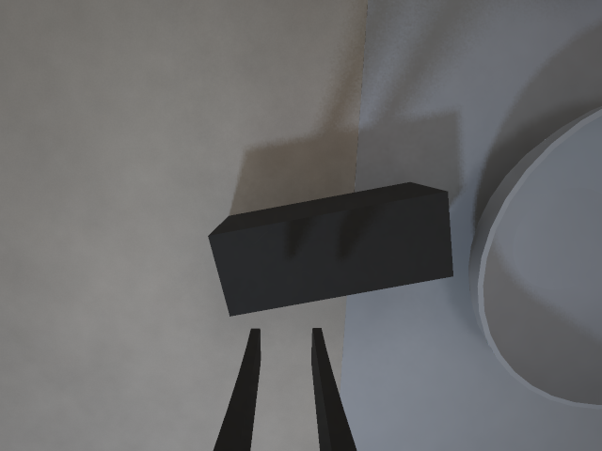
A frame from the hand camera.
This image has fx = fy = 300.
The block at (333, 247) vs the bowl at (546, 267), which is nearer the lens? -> The block
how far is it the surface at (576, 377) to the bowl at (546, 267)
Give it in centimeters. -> 7 cm
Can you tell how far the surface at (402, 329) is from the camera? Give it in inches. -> 9 in
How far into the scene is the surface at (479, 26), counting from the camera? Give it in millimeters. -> 178 mm
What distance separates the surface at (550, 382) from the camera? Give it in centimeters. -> 19 cm
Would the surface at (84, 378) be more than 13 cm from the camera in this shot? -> Yes
